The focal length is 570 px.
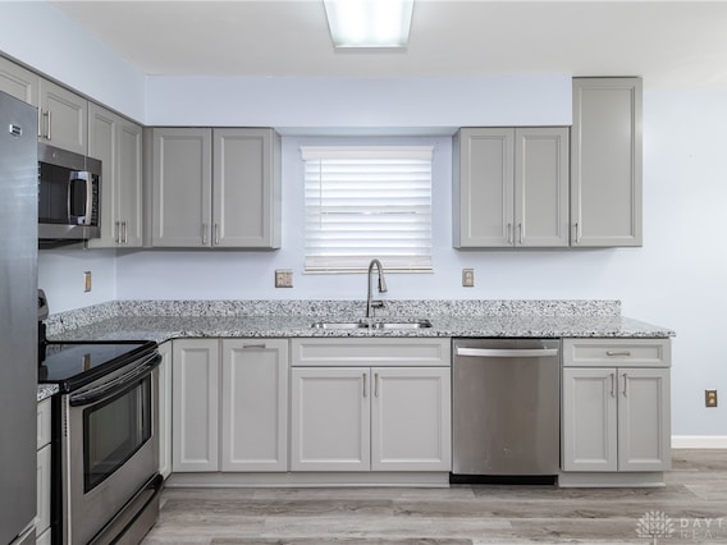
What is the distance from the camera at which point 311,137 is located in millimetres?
3743

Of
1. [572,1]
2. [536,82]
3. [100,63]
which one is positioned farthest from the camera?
[536,82]

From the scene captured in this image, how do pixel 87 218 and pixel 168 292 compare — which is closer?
pixel 87 218

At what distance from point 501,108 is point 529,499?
224 centimetres

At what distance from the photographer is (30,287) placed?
64.3 inches

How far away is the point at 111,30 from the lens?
9.17 ft

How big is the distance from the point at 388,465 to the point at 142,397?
4.40ft

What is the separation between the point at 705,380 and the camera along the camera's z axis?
378cm

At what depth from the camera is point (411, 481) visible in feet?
10.5

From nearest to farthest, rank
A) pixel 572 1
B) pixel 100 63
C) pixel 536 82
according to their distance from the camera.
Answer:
pixel 572 1
pixel 100 63
pixel 536 82

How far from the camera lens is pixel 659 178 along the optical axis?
12.3ft

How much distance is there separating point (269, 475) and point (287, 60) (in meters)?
2.32

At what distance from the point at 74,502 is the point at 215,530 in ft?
2.86

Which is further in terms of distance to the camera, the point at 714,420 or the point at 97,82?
the point at 714,420

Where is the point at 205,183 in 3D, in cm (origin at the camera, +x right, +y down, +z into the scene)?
(-96, -54, 345)

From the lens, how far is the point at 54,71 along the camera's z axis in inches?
97.3

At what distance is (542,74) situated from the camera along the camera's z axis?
341cm

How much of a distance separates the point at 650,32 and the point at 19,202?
2.82 metres

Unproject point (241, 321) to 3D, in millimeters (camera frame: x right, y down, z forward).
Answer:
(-744, 300, 3474)

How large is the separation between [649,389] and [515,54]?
1.96m

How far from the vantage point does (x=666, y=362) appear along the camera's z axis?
3071mm

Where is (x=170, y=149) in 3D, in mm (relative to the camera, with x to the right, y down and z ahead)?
(-1167, -749, 3462)

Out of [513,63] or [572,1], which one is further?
[513,63]
